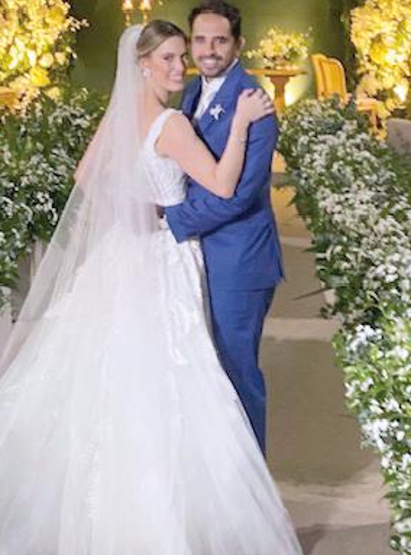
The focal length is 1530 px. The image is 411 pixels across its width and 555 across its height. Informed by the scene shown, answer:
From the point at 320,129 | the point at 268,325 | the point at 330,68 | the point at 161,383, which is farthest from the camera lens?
the point at 330,68

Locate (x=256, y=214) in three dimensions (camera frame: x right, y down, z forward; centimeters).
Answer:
(16, -20, 482)

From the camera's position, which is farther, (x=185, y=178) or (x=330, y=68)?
(x=330, y=68)

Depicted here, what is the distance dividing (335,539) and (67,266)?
3.93 feet

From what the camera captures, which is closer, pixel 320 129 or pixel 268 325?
pixel 268 325

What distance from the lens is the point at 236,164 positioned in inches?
182

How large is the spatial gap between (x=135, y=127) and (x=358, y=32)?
32.8 ft

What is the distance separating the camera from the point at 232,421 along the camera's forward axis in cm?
455

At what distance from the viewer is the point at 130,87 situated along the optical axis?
15.6ft

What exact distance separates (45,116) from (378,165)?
2638mm

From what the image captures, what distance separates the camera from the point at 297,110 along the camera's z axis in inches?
455

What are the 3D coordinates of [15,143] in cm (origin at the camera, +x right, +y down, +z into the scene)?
(-99, -70, 794)

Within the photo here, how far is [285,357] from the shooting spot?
24.0ft

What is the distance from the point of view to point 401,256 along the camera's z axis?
16.1 feet

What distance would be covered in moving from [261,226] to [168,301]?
382 millimetres

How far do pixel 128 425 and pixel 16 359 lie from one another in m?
0.55

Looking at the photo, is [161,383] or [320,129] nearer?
[161,383]

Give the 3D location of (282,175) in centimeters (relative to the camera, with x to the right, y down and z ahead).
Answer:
(68, -90, 1347)

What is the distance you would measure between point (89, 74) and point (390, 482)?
15.1 meters

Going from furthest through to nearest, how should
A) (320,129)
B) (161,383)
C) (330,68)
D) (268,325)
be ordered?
(330,68) > (320,129) > (268,325) > (161,383)

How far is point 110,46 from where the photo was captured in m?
18.2

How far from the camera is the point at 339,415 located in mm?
6231

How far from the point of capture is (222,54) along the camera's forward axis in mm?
4658
